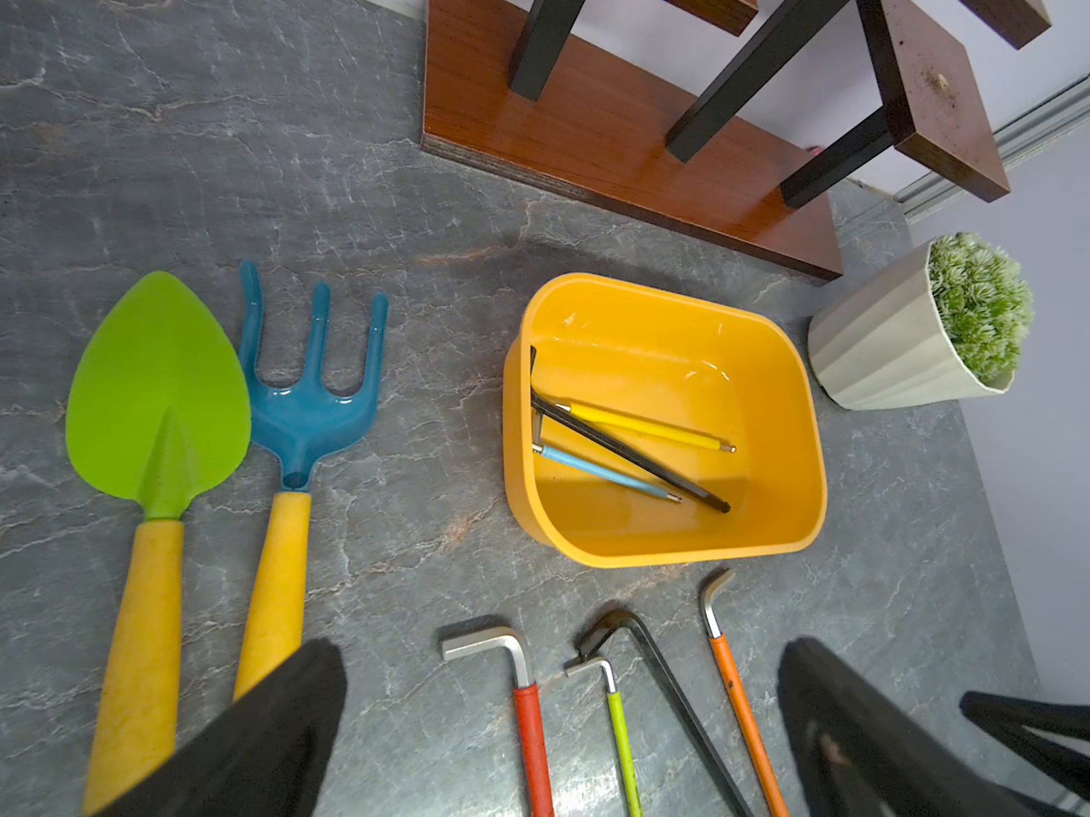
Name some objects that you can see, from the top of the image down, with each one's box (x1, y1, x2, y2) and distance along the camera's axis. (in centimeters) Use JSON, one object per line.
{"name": "white potted plant", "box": [808, 233, 1033, 409], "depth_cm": 36.6}
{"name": "blue garden fork", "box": [234, 261, 388, 699], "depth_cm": 24.7}
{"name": "green garden trowel", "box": [66, 272, 251, 814], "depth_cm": 22.1}
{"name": "yellow plastic bin", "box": [503, 274, 827, 567], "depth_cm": 38.8}
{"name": "orange hex key", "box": [701, 568, 788, 817], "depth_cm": 32.9}

